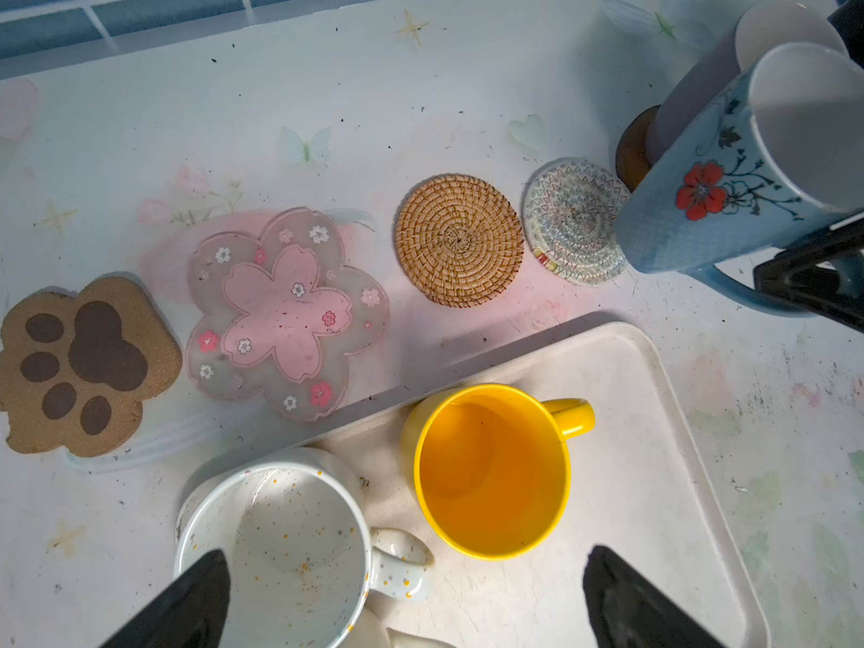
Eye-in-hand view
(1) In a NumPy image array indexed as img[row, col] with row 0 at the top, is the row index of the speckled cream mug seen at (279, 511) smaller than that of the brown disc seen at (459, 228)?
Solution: no
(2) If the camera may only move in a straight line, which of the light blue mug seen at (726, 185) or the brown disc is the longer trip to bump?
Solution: the brown disc
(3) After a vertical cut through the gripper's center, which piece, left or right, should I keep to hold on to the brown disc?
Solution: right
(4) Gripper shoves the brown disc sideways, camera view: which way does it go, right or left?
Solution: right
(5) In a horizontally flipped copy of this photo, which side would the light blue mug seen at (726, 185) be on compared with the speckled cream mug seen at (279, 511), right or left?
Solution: left
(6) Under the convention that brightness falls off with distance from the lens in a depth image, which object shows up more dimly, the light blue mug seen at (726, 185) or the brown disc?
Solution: the brown disc
